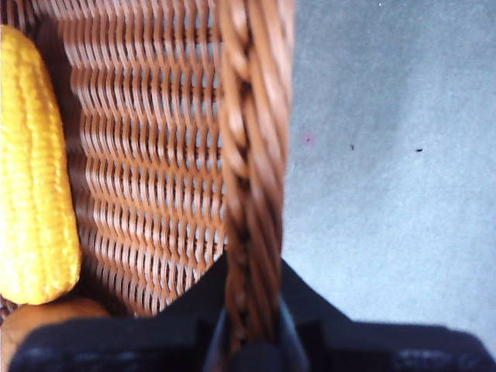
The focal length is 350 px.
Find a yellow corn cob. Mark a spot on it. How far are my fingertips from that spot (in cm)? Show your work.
Where the fingertips would meet: pixel (253, 252), depth ≈ 13.4 cm
Yellow corn cob: pixel (40, 255), depth ≈ 18.9 cm
Ahead = object depth - fingertip depth = 18.9 - 13.4 = 5.5 cm
Right of the fingertips ≈ -11.5 cm
Down from the fingertips ≈ 1.2 cm
Distance = √(ahead² + right² + down²) = √(5.5² + (-11.5)² + 1.2²) = 12.8 cm
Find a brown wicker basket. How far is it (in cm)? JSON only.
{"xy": [171, 87], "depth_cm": 17.0}
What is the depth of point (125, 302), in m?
0.199
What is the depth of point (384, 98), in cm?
28.7
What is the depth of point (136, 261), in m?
0.194
